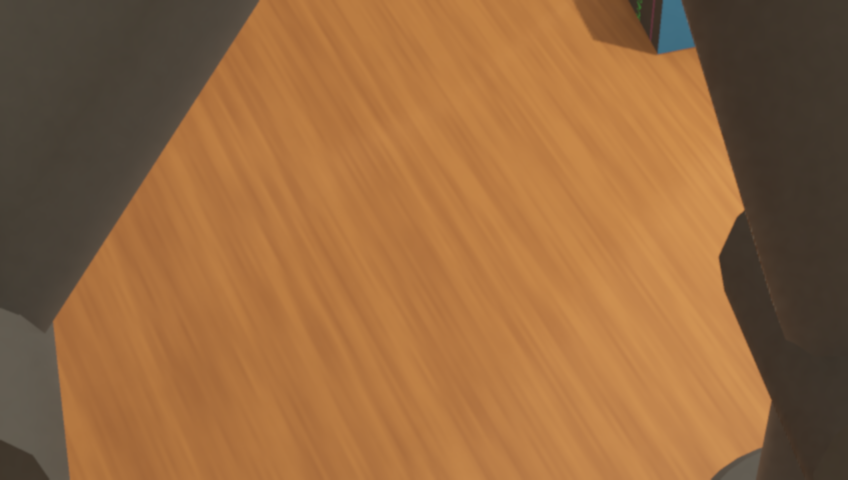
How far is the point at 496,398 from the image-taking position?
0.714 metres

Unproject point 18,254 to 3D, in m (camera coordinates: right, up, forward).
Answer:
(-0.063, -0.002, 0.292)

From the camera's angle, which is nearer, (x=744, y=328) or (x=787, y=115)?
(x=787, y=115)

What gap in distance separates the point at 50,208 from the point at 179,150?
1.705ft

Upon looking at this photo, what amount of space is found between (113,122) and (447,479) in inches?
16.38

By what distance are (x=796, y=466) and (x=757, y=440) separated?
13.9 centimetres

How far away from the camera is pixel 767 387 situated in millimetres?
548

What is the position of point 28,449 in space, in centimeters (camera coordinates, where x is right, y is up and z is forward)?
(-5.9, -3.1, 27.9)

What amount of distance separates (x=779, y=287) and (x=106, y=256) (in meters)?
0.348

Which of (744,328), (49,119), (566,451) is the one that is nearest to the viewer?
(49,119)

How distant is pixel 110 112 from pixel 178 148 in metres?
0.523

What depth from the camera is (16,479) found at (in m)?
0.283

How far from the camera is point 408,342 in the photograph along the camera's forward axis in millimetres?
734

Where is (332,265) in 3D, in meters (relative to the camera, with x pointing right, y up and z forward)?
(-0.037, -0.010, 0.762)

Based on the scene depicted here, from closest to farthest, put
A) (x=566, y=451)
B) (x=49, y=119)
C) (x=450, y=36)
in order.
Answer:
(x=49, y=119) < (x=566, y=451) < (x=450, y=36)

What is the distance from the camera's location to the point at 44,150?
11.24 inches

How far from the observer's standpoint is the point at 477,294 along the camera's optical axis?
75.0cm

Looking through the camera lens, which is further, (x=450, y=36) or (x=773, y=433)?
(x=450, y=36)

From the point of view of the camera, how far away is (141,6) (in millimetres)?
284

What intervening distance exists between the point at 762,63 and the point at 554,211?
363 mm

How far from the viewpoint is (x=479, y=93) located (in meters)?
0.829

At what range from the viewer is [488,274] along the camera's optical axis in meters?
0.757
